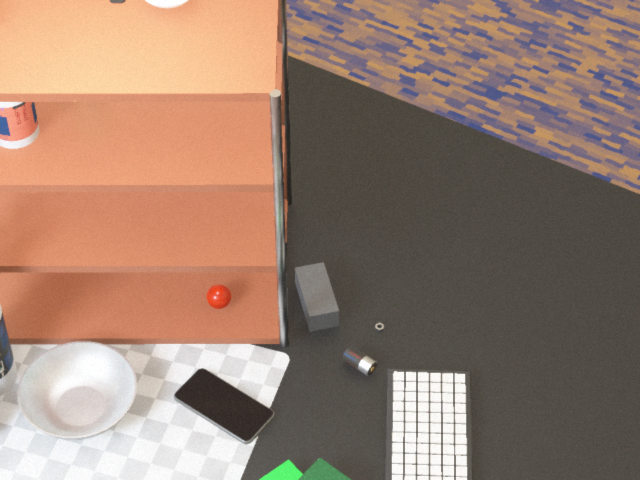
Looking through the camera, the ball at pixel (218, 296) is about 2.52 metres away.
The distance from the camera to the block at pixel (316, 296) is 2.54 metres.
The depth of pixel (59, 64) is 2.15 metres.
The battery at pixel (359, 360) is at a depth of 2.47 metres.
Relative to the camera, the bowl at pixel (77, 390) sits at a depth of 2.46 metres.
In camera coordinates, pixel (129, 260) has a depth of 2.39 metres.
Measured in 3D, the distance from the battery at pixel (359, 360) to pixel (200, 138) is 0.44 metres.
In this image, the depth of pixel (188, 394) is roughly 2.45 metres.
